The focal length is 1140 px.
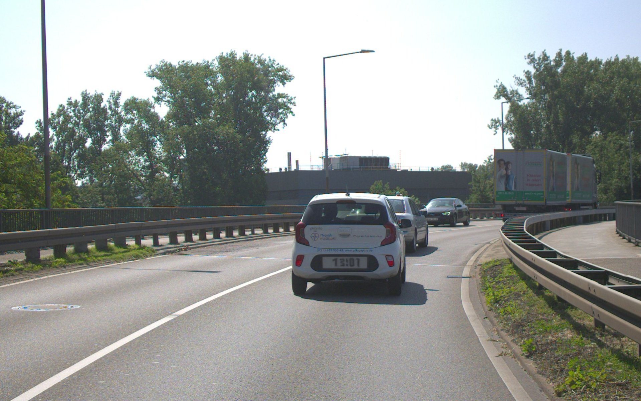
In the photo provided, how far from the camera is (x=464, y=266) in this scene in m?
22.6

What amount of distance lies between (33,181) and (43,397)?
74.0 feet

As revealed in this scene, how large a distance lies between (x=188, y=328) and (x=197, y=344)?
1276 millimetres

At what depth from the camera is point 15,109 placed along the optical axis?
29.3m

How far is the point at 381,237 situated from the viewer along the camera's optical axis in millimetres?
15878

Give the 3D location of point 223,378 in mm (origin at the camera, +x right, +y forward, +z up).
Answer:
(-754, 9125, -1439)

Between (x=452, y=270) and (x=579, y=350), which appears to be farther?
(x=452, y=270)

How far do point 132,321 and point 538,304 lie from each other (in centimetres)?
454

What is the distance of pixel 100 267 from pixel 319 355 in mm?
11468

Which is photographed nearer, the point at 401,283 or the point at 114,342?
the point at 114,342

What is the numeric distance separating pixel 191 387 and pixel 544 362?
304 cm

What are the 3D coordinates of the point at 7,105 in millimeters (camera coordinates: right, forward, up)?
(-7950, 29225, 2310)

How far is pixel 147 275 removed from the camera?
19.7 m

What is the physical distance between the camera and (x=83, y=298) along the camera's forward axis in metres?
15.2

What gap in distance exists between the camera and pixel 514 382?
8.90m

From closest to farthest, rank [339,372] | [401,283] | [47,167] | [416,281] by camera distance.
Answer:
[339,372], [401,283], [416,281], [47,167]

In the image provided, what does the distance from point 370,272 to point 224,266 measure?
21.5 ft

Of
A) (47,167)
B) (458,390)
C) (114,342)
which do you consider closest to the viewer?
(458,390)

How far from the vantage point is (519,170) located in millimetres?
54126

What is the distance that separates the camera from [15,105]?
96.3 ft

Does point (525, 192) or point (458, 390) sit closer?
point (458, 390)

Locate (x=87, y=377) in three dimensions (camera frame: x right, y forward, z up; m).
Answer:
(-1.80, 8.92, -1.40)

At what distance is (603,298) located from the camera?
31.0ft
